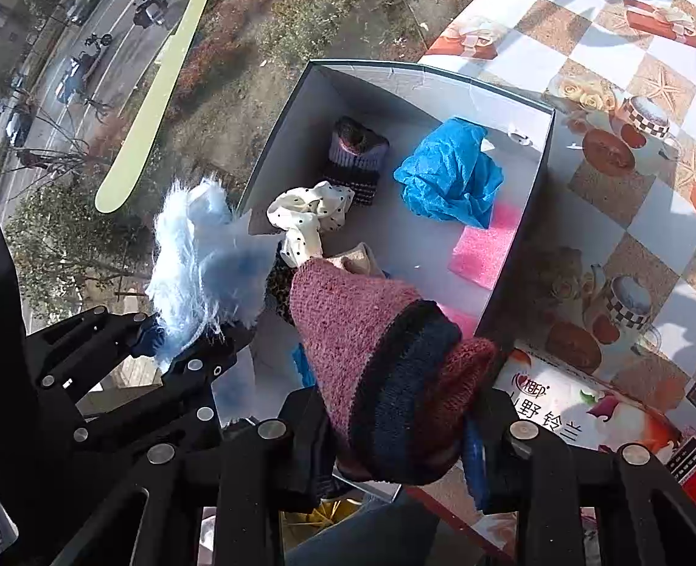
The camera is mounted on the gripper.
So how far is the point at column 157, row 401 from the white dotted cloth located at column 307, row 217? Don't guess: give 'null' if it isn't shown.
Close to 0.179 m.

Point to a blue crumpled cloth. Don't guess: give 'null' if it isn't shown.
column 449, row 174

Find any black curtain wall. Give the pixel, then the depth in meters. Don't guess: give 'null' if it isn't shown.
null

